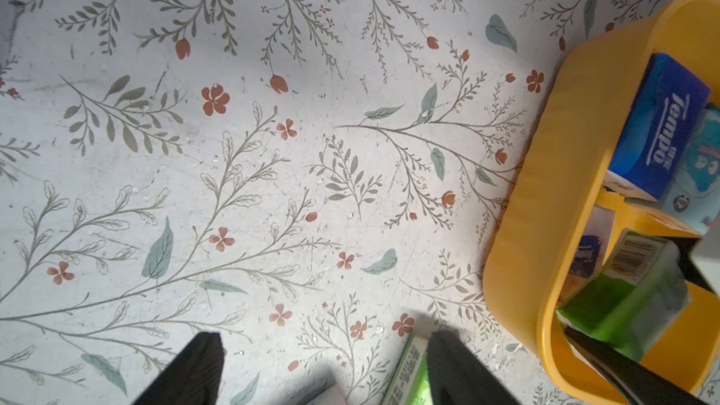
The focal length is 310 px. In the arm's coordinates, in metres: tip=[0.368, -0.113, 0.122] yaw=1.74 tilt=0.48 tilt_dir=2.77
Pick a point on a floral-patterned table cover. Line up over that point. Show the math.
Floral-patterned table cover: pixel (236, 155)
Spot straight below the gripper: (277, 245)
Offset right in the image ≈ -0.024 m
Offset up in the image ≈ 0.055 m
Image right, in the arm's axes = (cos(yaw), sin(yaw)) = (cos(1.74), sin(1.74)) = (-0.168, 0.986)
Image up, in the arm's axes = (-sin(yaw), cos(yaw)) = (-0.986, -0.168)
Move = offset right · image right + offset up · image up = -0.024 · (-0.168, 0.986) + 0.055 · (-0.986, -0.168) = (-0.050, -0.033) m
Target = tip + move = (0.368, -0.113) + (-0.050, -0.033) = (0.318, -0.146) m
Length of the move = √((-0.050)² + (-0.033)²) = 0.060 m
Lined up before moving (within 0.02 m)? 0.060 ≥ 0.02, so no
